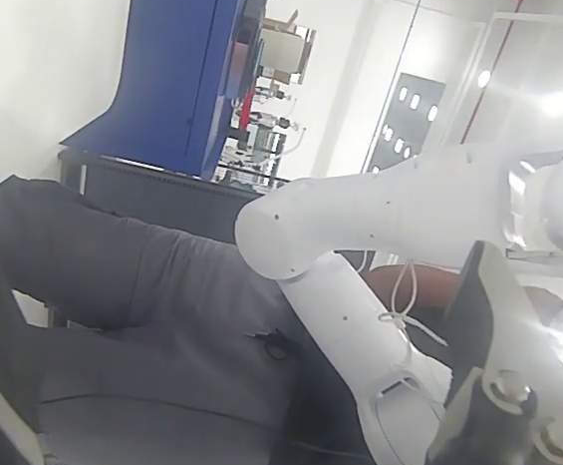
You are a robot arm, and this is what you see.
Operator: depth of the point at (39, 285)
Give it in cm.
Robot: 79.4 centimeters from the camera.
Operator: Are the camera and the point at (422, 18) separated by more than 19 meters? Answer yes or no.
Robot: No.
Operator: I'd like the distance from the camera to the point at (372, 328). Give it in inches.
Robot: Its depth is about 24.3 inches.
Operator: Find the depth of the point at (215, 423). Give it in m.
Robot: 0.659 meters, roughly.
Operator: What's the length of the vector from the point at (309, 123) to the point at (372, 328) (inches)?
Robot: roughly 302.9 inches
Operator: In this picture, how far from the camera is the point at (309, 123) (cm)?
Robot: About 805.2 centimeters from the camera.
